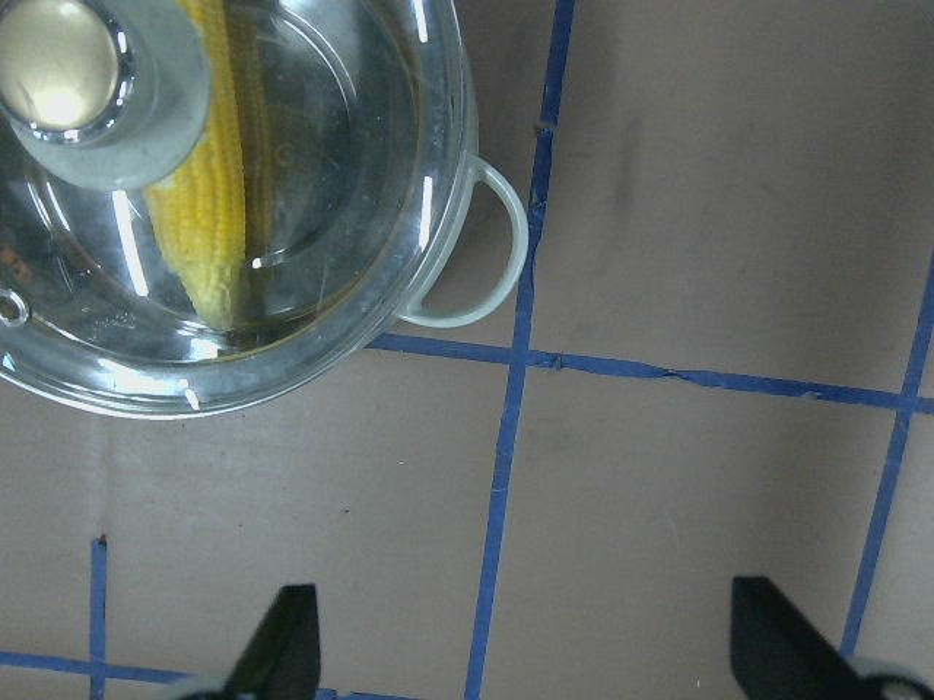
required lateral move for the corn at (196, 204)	left
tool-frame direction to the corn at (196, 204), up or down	up
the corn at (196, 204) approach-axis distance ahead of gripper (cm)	15.1
